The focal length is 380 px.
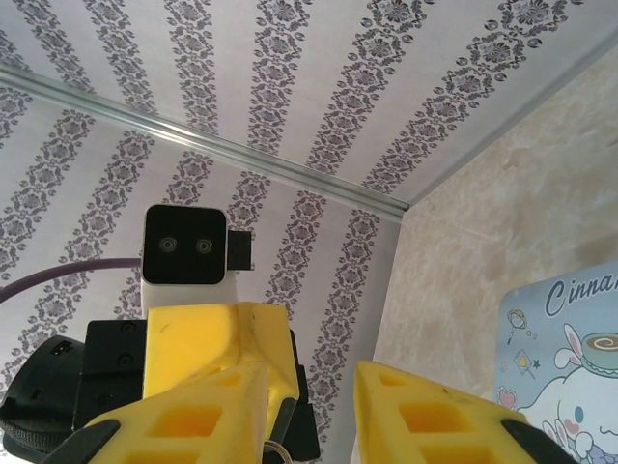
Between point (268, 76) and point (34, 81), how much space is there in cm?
56.0

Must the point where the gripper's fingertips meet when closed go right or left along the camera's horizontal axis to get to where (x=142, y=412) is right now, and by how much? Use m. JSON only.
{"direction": "left", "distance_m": 0.030}

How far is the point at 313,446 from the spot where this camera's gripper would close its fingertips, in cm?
9.8

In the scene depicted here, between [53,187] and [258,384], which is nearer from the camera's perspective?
[258,384]

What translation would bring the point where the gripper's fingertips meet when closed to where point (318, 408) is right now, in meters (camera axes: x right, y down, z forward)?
(0.017, 0.307, 0.658)

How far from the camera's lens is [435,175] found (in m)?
0.743

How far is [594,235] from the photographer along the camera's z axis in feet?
1.051

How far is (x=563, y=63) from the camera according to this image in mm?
443

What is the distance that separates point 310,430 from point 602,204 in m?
0.315

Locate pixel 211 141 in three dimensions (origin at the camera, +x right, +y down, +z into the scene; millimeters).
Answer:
(-217, -210, 845)

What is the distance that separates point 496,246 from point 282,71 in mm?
408

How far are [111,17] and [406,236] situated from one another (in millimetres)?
642

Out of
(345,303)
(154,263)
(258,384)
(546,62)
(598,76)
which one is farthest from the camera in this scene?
(345,303)

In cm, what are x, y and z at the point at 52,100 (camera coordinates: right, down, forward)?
(-56.0, -29.6, 81.9)

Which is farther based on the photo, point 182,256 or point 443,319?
point 443,319

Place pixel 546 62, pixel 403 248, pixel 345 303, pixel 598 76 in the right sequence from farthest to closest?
pixel 345 303, pixel 403 248, pixel 546 62, pixel 598 76

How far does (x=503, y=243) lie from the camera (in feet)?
1.454

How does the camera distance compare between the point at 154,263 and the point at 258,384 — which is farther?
the point at 154,263

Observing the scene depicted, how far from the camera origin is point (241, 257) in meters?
0.213

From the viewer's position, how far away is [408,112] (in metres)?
0.606

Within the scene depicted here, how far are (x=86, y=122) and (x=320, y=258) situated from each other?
1.942ft

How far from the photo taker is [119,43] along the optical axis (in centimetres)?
64.0

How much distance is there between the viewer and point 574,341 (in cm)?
21.7

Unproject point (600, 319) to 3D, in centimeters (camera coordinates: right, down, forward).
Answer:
(15.9, 4.6, 20.6)

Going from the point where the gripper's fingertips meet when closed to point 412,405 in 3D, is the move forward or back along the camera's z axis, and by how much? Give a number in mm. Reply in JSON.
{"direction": "back", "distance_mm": 23}

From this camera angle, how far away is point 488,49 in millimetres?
460

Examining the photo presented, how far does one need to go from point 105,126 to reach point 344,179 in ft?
1.771
